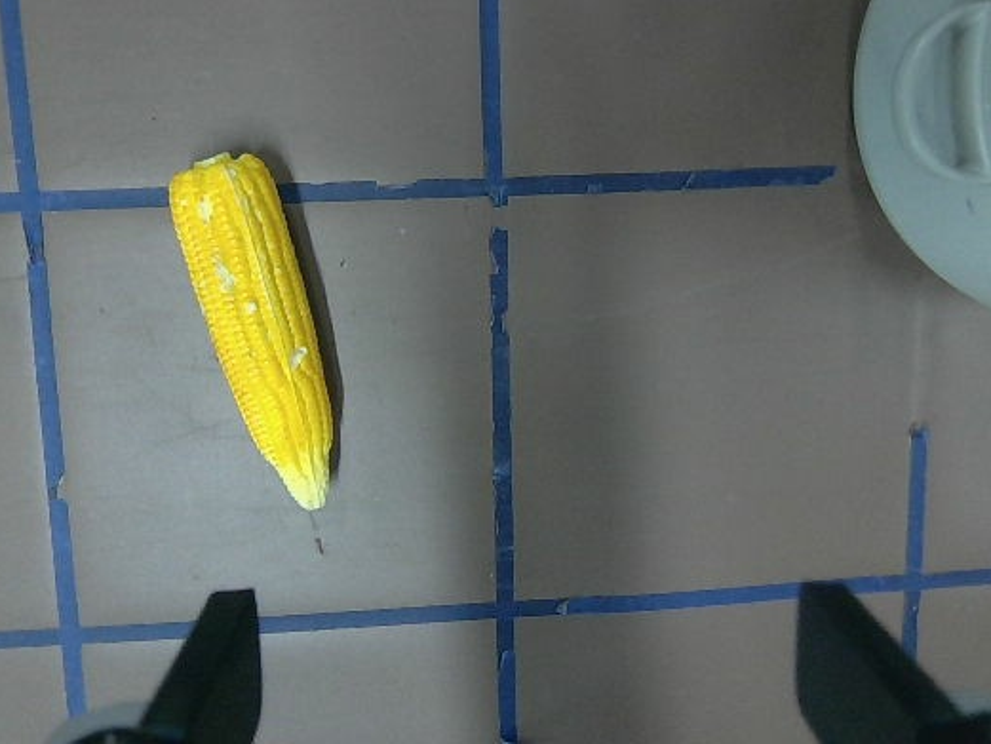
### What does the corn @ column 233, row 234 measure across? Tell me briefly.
I'd estimate 4.7 cm.

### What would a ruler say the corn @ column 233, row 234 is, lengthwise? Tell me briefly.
Roughly 18.7 cm.

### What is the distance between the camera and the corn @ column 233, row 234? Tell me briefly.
Approximately 41.1 cm.

